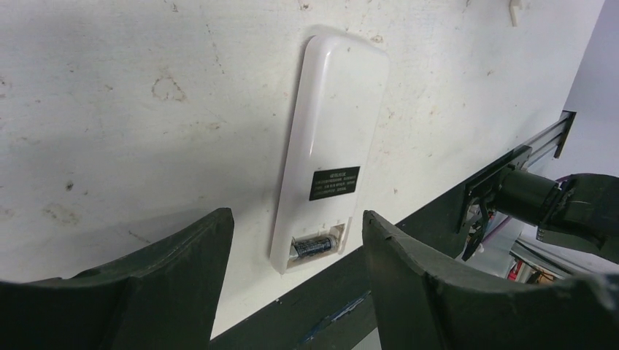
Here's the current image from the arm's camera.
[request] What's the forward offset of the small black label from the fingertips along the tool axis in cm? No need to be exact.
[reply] 3 centimeters
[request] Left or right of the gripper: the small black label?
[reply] Right
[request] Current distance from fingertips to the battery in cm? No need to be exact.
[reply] 5 centimeters
